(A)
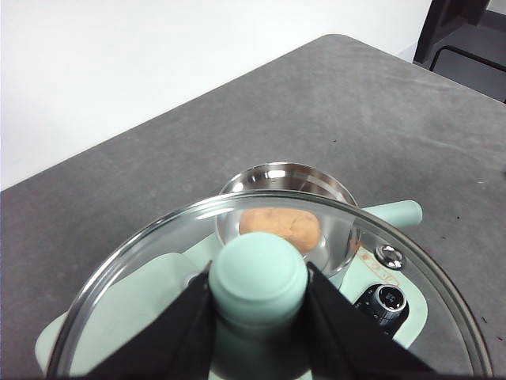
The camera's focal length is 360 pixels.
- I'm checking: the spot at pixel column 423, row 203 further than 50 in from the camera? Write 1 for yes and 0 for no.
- 0
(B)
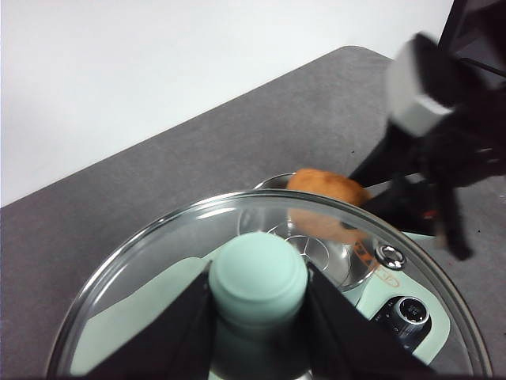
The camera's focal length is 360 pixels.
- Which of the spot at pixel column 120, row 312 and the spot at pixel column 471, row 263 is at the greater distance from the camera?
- The spot at pixel column 471, row 263.
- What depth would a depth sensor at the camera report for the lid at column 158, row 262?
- 6.5 in.
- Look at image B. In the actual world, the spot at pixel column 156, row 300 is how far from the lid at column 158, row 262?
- 0.7 in.
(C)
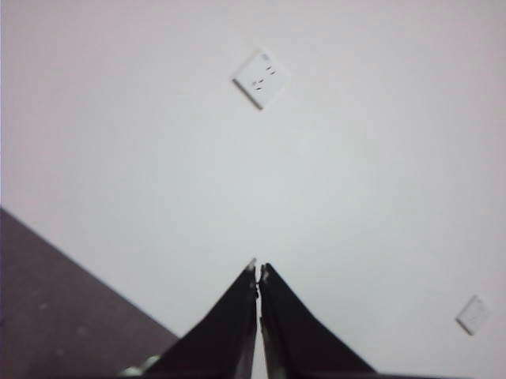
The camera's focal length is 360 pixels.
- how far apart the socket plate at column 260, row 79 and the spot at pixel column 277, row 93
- 1.9 in.
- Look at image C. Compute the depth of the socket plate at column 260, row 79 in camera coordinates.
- 30.6 in.
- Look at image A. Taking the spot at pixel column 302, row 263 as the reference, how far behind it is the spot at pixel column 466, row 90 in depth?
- 27.1 in.
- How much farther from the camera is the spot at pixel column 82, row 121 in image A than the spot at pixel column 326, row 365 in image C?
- 21.0 in.
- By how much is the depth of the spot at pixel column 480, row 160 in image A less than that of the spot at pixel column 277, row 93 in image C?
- 5.4 in.
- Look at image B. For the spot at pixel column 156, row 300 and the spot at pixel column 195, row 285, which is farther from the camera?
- The spot at pixel column 156, row 300.
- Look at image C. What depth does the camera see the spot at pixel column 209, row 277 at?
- 30.7 in.
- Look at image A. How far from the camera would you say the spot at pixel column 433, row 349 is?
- 16.8 in.
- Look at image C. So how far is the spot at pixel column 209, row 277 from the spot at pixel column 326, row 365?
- 29.0 in.
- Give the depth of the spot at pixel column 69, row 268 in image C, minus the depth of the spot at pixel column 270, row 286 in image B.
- 21.4 in.
